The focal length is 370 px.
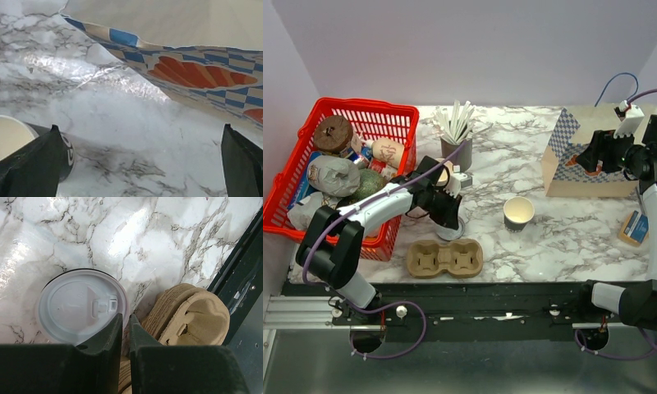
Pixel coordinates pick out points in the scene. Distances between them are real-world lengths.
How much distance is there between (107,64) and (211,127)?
0.467 ft

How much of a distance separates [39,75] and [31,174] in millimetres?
361

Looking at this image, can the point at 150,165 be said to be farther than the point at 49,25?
No

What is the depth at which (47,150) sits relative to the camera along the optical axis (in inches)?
5.22

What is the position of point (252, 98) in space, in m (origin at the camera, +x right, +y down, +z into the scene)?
(0.070, 0.000, 0.209)

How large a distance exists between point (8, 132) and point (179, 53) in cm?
24.2

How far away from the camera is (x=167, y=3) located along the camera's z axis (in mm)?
220

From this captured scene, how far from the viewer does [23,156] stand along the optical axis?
0.12 m

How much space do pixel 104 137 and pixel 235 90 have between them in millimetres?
247

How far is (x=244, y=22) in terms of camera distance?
1.314ft

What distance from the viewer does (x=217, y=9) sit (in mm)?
411

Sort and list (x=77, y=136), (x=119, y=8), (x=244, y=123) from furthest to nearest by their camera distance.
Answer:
(x=77, y=136) > (x=244, y=123) > (x=119, y=8)

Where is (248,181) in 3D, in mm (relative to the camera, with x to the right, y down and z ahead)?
(34, 24, 106)

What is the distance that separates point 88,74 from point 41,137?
31.1cm

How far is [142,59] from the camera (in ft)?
0.67

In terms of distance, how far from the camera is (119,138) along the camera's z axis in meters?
0.43

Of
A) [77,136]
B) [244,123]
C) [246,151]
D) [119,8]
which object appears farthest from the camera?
[77,136]

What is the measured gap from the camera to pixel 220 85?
20.7cm

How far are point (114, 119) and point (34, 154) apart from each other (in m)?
0.31

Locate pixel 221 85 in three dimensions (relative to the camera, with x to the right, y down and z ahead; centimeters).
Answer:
(5.1, -0.7, 20.6)

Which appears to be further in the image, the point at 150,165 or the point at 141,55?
the point at 150,165

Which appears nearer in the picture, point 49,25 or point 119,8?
point 119,8

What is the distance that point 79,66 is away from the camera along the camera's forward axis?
450 millimetres
